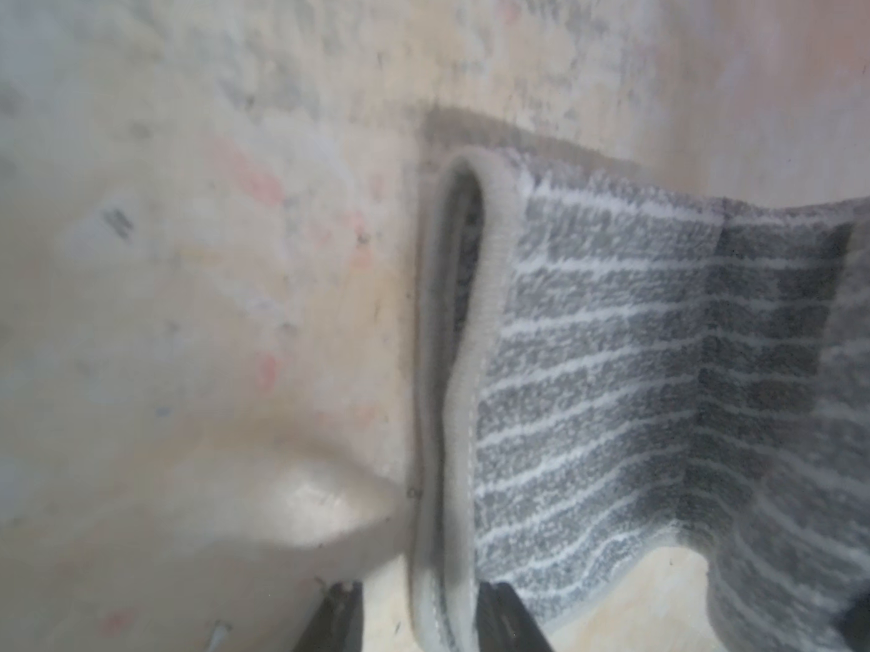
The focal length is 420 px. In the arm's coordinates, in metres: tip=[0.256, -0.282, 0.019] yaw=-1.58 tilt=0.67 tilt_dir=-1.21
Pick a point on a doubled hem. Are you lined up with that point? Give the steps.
Doubled hem: pixel (450, 412)
Going straight down, the gripper lands at: (390, 572)
Gap right in the picture ≈ 0.008 m
Gap up in the picture ≈ 0.040 m
Picture right, in the arm's axes = (cos(yaw), sin(yaw)) = (cos(-1.58), sin(-1.58)) = (-0.009, -1.000)
Picture up, in the arm's axes = (-sin(yaw), cos(yaw)) = (1.000, -0.009)
Move = gap right × picture right + gap up × picture up = 0.008 × (-0.009, -1.000) + 0.040 × (1.000, -0.009) = (0.040, -0.008) m
Target = tip + move = (0.256, -0.282) + (0.040, -0.008) = (0.296, -0.290) m
Distance to move = √(0.040² + (-0.008)²) = 0.041 m
Lined up (within 0.02 m)? 0.041 ≥ 0.02, so no
